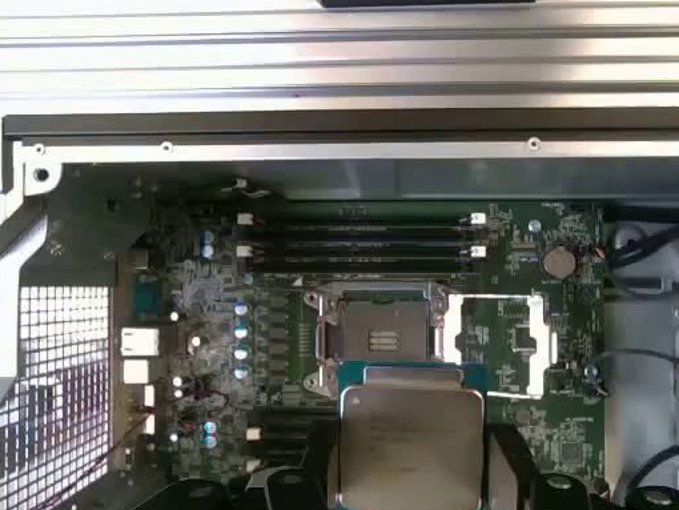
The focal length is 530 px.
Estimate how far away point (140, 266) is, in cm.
32.5
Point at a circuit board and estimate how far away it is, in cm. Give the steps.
Pixel: (273, 285)
Opposite edges: (178, 340), (600, 342)
Apparent size = sqrt((600 - 178)**2 + (342 - 340)**2) = 422 px
Physical size ~ 27.5 cm
Depth = focal length * physical size / apparent size = 530 * 27.5 / 422 = 34.5 cm
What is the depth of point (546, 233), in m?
0.341
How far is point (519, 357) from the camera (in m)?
0.340
